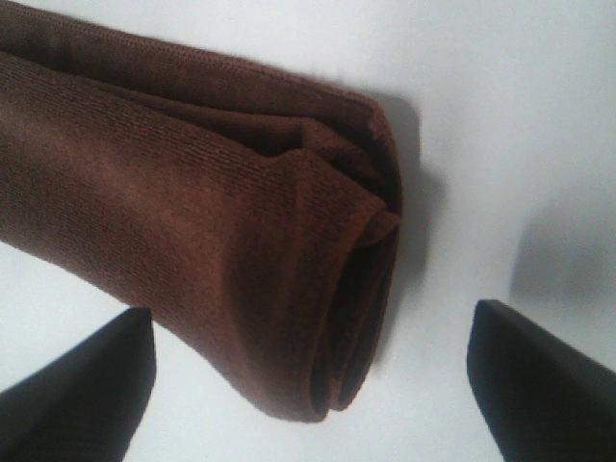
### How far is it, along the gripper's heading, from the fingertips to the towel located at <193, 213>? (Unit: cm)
4.3

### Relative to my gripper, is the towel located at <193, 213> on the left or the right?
left

